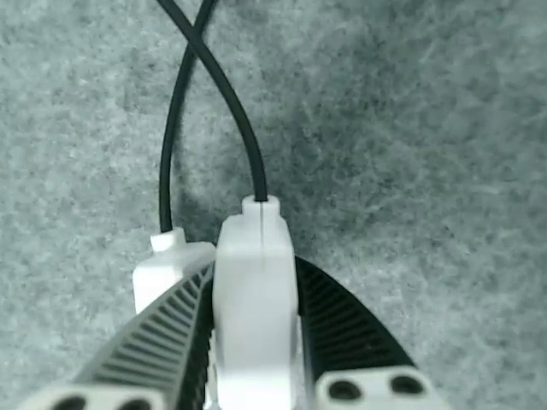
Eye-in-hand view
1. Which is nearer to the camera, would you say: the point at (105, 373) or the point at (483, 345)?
The point at (105, 373)
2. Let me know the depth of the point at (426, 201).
13.3 cm
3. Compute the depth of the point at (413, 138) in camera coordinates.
12.9 cm
